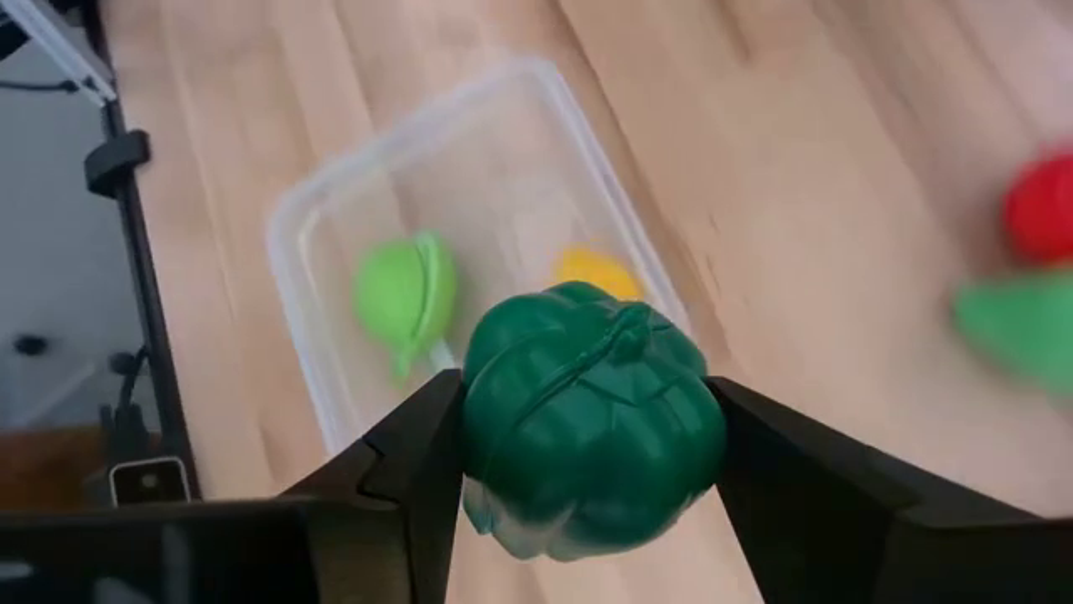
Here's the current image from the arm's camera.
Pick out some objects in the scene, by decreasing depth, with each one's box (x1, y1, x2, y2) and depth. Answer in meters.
1. clear plastic container: [268, 59, 687, 455], 0.320 m
2. green plastic toy: [352, 232, 456, 379], 0.281 m
3. yellow toy: [557, 247, 644, 300], 0.259 m
4. green plastic toy: [954, 270, 1073, 396], 0.211 m
5. green plastic toy: [463, 282, 726, 560], 0.081 m

